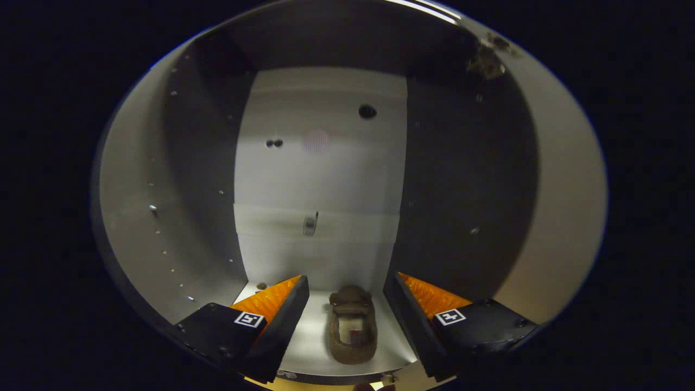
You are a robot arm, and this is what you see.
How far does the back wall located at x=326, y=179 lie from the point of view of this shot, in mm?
337 millimetres

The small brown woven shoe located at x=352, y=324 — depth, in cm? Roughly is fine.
26 centimetres

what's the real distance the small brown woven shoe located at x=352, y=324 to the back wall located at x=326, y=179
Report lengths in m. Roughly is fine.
0.33 metres

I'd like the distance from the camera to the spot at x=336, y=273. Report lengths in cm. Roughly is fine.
37 centimetres

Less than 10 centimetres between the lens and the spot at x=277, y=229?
no

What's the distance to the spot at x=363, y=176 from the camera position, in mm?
343 millimetres

